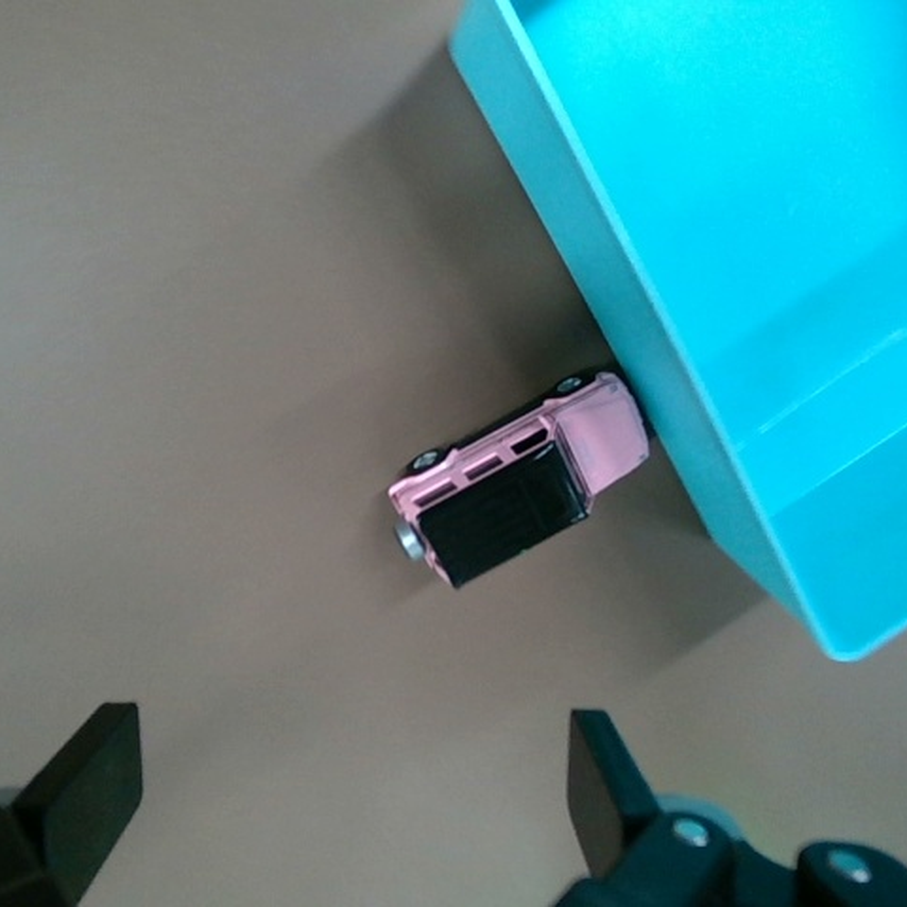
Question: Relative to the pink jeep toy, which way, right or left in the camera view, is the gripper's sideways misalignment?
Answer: Left.

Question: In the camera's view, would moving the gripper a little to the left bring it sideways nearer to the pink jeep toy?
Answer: No.

